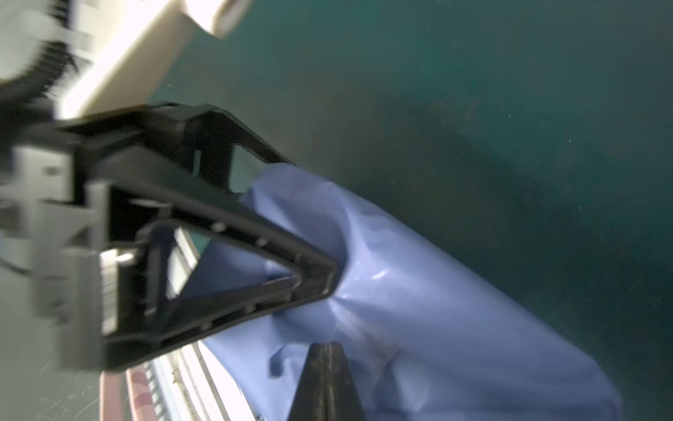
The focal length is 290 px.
depth from camera for point (465,42)
Tell me briefly. Point (465,42) has a depth from the camera of 23.3 cm.
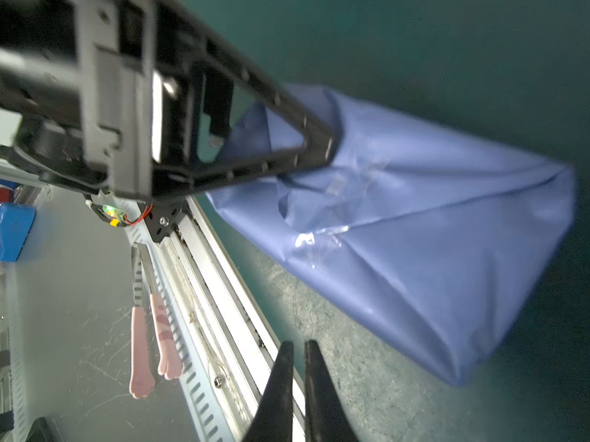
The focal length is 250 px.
depth from camera for point (344,237)
Tell me briefly. Point (344,237) has a depth from the camera of 9.7 cm.
